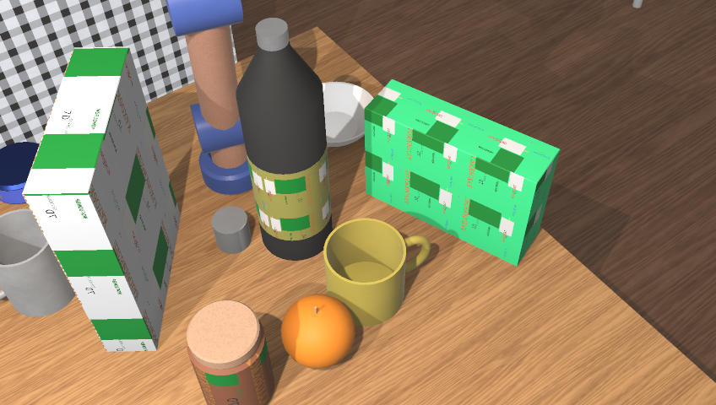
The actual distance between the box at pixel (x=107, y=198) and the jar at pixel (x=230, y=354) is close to 18 centimeters.
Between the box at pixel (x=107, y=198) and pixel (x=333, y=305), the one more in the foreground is the box at pixel (x=107, y=198).
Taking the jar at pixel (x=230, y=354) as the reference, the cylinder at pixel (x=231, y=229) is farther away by 20 centimeters.
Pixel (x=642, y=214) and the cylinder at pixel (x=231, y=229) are 145 centimeters apart.
